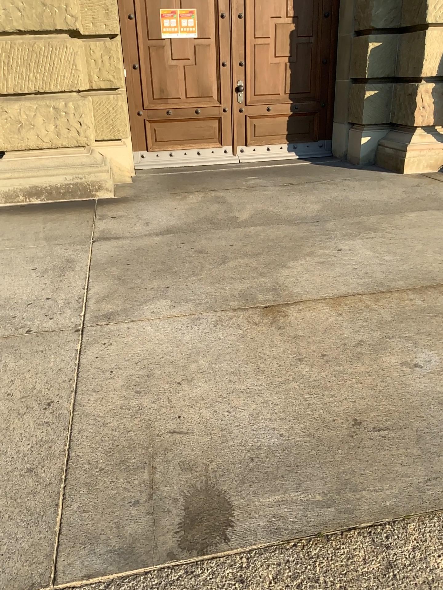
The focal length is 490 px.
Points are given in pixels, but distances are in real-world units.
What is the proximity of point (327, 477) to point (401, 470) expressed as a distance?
9.1 inches

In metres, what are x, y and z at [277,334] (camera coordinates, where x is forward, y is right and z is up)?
(2.32, 0.27, -0.22)

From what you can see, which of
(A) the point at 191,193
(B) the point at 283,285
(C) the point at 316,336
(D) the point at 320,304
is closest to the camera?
(C) the point at 316,336

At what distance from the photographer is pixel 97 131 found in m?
4.88

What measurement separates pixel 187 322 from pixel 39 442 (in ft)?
3.17

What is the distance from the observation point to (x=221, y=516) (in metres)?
1.38

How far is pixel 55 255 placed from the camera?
338 cm

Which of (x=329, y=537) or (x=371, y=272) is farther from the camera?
(x=371, y=272)

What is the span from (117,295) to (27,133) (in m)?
2.70

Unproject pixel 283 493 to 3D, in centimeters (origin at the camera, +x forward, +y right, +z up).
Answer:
(144, 19, -60)

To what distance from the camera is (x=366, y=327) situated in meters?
2.35

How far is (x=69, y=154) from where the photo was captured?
15.5ft

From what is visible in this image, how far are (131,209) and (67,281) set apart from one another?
1.55 metres

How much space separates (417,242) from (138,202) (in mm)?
2474

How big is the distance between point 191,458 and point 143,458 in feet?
0.52

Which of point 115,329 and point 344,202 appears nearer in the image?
point 115,329

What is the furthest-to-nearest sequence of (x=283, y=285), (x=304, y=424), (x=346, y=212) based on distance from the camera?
(x=346, y=212), (x=283, y=285), (x=304, y=424)

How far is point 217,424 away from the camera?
1.74 meters

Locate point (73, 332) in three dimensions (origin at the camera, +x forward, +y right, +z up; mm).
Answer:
(2402, -719, -213)

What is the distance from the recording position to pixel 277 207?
14.1 ft

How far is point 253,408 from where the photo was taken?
1.82 m

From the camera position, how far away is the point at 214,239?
358cm
